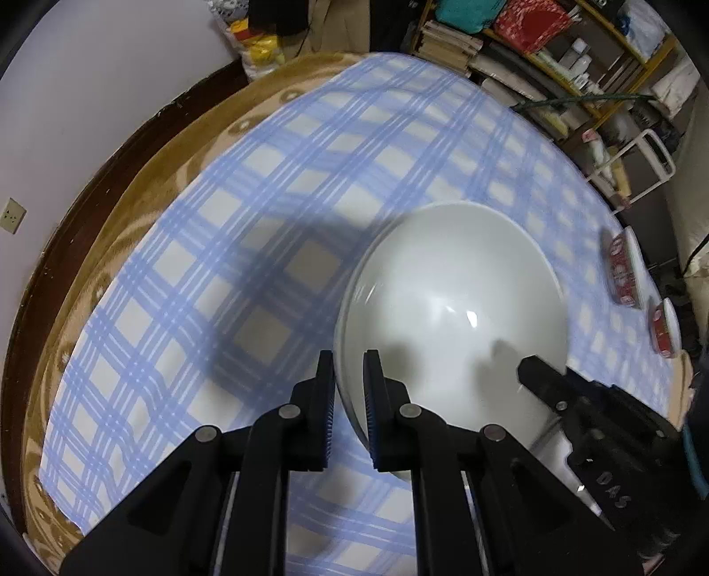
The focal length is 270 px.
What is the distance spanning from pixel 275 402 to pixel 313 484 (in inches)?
2.50

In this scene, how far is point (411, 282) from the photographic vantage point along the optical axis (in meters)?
0.160

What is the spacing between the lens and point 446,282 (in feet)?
0.533

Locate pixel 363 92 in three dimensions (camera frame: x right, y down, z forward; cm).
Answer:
(1.4, -22.5, 25.5)

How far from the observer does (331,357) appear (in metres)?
0.111

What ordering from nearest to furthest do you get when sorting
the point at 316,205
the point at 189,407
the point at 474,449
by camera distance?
the point at 474,449 < the point at 189,407 < the point at 316,205

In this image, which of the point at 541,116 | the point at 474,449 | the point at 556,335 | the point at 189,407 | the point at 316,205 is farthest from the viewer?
the point at 541,116

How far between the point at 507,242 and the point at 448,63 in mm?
910

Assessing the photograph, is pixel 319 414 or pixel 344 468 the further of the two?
pixel 344 468

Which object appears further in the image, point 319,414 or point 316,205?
point 316,205

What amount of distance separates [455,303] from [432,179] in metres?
0.115

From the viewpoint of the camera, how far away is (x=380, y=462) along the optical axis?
0.064 m

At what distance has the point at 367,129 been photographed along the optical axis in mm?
230

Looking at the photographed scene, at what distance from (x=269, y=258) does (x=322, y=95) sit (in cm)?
20.2

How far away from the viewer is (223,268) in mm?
182

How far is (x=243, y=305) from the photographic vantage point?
173mm

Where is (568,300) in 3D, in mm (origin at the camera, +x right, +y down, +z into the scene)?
(219, 12, 211)

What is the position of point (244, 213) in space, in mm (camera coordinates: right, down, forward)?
(-83, -59, 198)

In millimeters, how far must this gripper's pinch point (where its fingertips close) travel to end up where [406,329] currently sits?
48

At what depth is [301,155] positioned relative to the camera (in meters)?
0.218

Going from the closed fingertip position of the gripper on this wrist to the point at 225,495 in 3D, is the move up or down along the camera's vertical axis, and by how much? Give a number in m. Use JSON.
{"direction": "down", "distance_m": 0.024}

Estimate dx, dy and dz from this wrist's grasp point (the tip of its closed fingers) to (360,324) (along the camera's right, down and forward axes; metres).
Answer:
(0.005, -0.016, 0.012)

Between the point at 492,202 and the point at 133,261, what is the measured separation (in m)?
0.322

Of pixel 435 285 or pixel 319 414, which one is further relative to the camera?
pixel 435 285

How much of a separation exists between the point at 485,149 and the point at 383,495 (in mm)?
343

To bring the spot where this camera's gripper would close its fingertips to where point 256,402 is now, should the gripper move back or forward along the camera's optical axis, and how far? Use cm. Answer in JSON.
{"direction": "forward", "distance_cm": 2.6}

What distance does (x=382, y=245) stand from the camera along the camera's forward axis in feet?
0.423
